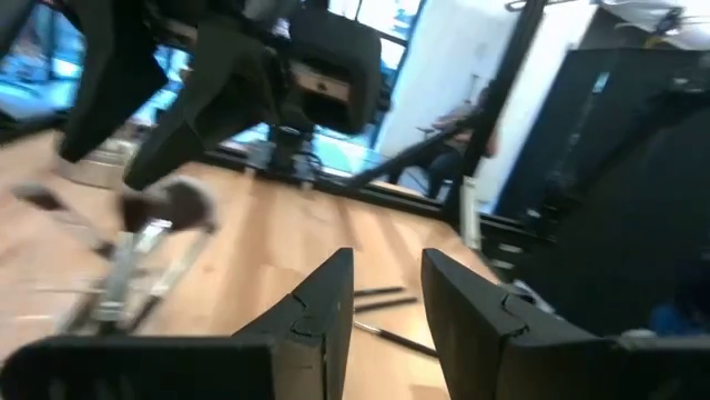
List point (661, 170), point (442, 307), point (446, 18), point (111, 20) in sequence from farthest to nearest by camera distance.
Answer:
point (446, 18) → point (661, 170) → point (111, 20) → point (442, 307)

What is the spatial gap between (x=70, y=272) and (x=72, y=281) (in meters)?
0.01

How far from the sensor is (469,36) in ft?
13.12

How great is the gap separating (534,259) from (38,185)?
0.90 meters

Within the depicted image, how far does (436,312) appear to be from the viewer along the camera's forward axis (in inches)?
3.60

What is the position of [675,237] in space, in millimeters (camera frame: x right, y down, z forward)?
(1611, 172, 1801)

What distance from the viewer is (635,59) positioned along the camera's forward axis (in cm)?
215.8

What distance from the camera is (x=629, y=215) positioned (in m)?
2.05

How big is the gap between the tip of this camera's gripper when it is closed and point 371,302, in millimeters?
316

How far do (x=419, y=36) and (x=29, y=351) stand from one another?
14.459 feet

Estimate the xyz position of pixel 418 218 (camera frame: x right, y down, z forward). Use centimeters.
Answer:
(12.7, 3.1, 74.6)

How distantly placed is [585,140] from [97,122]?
2784 mm

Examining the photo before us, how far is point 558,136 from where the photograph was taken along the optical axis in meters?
2.62

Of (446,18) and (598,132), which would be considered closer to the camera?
(598,132)

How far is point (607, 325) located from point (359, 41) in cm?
246.7

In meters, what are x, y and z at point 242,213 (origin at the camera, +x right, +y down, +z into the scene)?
(-0.164, 0.015, 0.512)

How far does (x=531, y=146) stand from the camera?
2876mm

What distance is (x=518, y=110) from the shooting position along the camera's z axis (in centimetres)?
362.6

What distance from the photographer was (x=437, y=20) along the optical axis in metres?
3.93

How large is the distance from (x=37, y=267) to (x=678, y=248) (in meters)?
2.40

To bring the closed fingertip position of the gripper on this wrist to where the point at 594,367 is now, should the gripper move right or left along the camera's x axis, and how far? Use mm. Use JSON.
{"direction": "right", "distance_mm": 17}

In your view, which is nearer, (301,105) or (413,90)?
(301,105)

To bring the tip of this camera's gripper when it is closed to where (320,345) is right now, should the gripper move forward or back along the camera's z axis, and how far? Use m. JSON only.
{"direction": "back", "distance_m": 0.052}

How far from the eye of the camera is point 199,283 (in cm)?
34.8

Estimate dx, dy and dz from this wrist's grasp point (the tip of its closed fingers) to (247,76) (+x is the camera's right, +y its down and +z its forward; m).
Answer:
(-0.062, -0.080, 0.061)

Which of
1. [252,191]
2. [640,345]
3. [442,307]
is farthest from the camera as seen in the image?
[252,191]

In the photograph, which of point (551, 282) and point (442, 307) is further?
point (551, 282)
